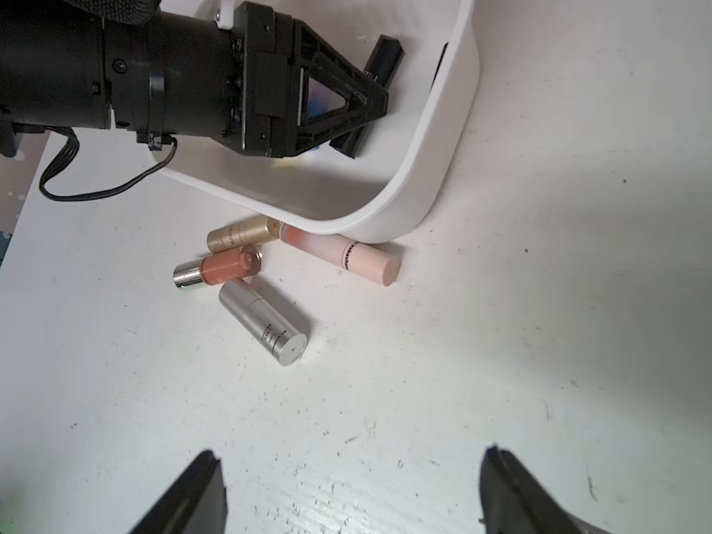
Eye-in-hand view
Operator: How far should the end effector advance along its axis to be level with the silver lipstick at 265,325 (mm)? Roughly is fine.
Robot: 149 millimetres
Operator: How far should the end effector advance along its axis to be level with the gold tube at 241,235 (mm)? Roughly is fine.
Robot: 212 millimetres
Operator: How far should the end effector advance along its axis to be level with the pink gloss at 343,253 (mm)? Roughly is fine.
Robot: 161 millimetres
Operator: Is the gripper pointing at the pink gloss at 343,253 tightly enough, meaning within 15 millimetres? Answer yes or no.
Robot: no
